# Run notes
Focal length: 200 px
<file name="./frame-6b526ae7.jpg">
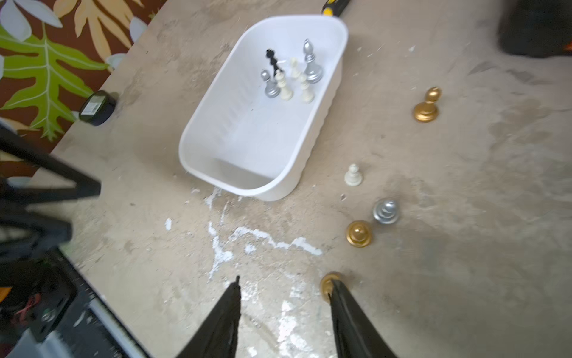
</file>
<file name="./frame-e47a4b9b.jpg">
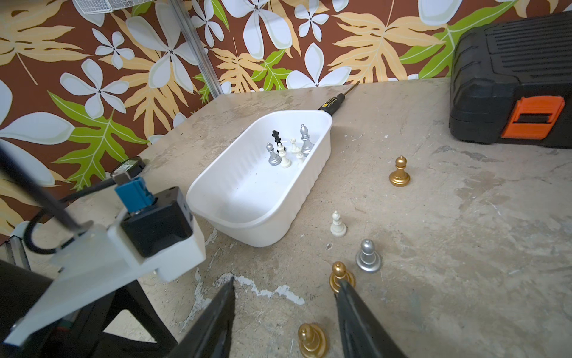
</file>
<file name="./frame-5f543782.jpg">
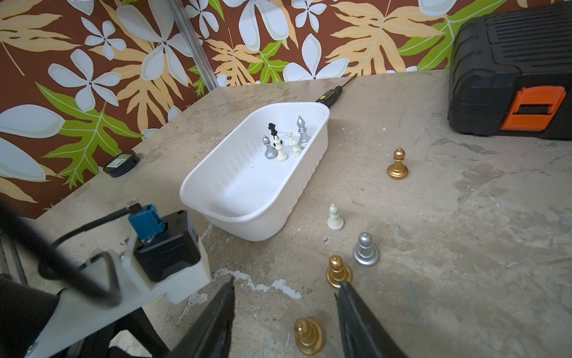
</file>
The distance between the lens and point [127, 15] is 23.7 inches.
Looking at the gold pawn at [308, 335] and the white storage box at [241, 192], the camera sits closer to the gold pawn.
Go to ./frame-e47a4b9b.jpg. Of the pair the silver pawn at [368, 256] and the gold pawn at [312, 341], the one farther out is the silver pawn.
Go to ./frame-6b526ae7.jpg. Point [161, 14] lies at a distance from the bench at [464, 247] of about 32.4 inches.
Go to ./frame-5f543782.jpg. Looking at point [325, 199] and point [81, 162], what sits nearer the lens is point [325, 199].
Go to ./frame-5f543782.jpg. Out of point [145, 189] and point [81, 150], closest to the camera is point [145, 189].
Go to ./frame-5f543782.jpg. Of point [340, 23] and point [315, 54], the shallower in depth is point [340, 23].
